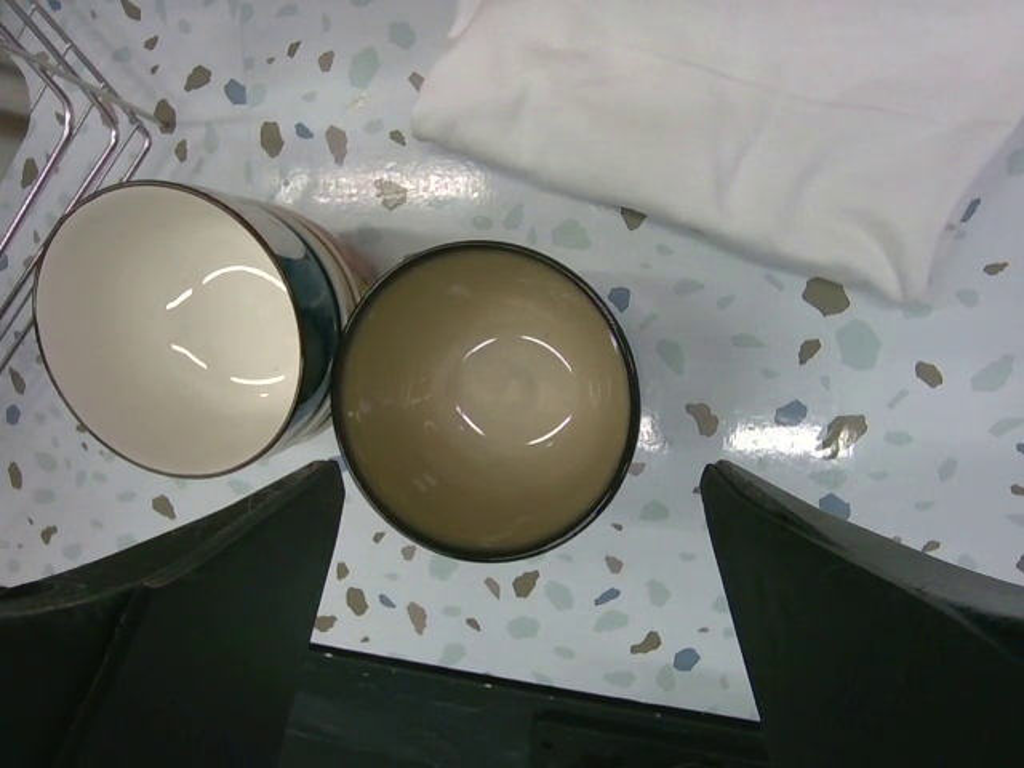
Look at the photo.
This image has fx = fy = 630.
What's the camera depth reading for the beige bowl at (485, 408)?

roughly 29.6 centimetres

Tell me how wide the beige bowl at (485, 408) is.

roughly 12.0 centimetres

Measure the width of the small white round ceramic bowl at (189, 319) from the image.

roughly 11.6 centimetres

